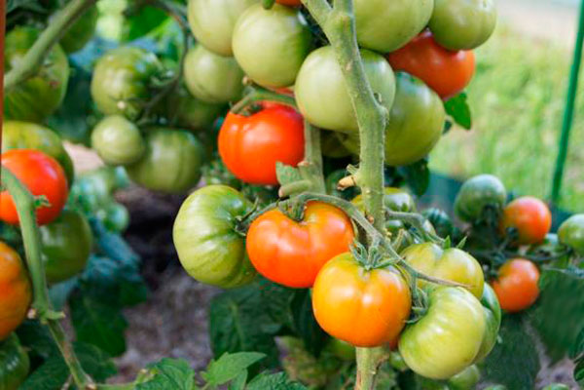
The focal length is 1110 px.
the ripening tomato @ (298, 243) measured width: 7.1 centimetres
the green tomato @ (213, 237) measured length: 7.1 centimetres
